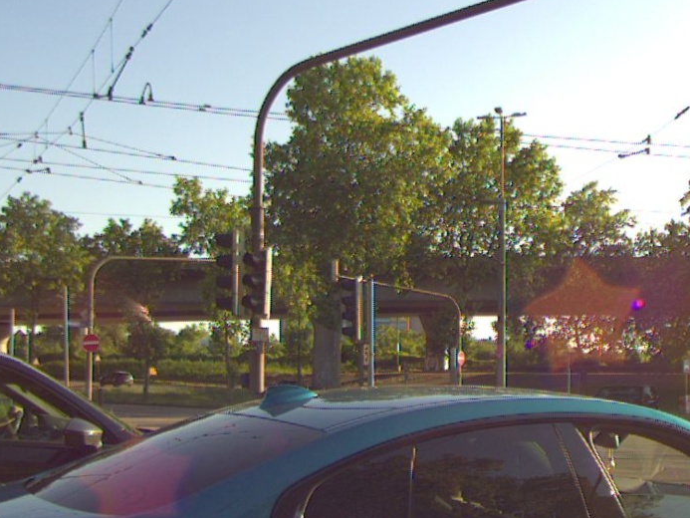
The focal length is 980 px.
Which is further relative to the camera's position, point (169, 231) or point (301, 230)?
point (169, 231)

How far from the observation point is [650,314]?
2886 inches

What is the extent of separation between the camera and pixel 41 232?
78.7 metres

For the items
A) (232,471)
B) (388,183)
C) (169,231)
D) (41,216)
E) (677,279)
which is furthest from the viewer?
(41,216)

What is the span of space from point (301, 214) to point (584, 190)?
3195cm

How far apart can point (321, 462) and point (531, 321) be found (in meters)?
76.9

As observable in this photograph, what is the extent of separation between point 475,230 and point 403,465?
54.7 m

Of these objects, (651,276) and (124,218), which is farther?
(651,276)

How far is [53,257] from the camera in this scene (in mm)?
76548

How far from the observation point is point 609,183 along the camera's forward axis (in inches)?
3042

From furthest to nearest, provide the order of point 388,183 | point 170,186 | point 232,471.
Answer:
1. point 170,186
2. point 388,183
3. point 232,471

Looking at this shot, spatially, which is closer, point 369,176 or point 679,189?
point 369,176

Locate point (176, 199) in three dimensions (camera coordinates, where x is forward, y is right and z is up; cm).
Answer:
(5398, -889, 295)

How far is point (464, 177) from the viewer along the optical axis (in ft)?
182

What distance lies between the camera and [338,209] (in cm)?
5154

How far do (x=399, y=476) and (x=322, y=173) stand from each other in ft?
145

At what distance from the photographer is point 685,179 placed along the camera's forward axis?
73942 mm

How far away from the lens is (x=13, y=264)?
74.8m

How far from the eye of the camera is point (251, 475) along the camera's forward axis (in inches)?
101

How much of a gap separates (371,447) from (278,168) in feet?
161

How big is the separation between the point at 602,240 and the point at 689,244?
261 inches

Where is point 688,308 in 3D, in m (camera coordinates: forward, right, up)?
(69.93, 25.06, -3.40)

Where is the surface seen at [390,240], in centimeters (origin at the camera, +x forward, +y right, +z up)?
(5910, 284, 100)
